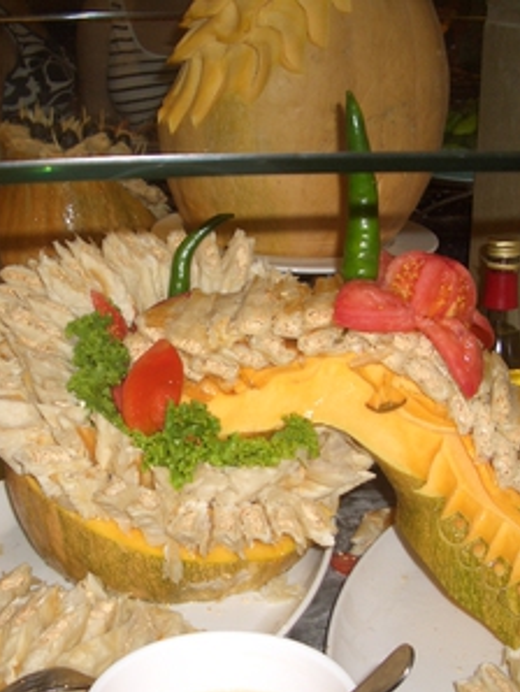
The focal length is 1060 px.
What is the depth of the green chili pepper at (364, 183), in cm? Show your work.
Opposite edges: (355, 97), (352, 280)
Actual size ≈ 14.2 cm
Size in pixels = √((355 - 352)² + (280 - 97)²) = 183 px
Depth = focal length · actual size / size in pixels = 1060 · 14.2 / 183 = 82.3 cm
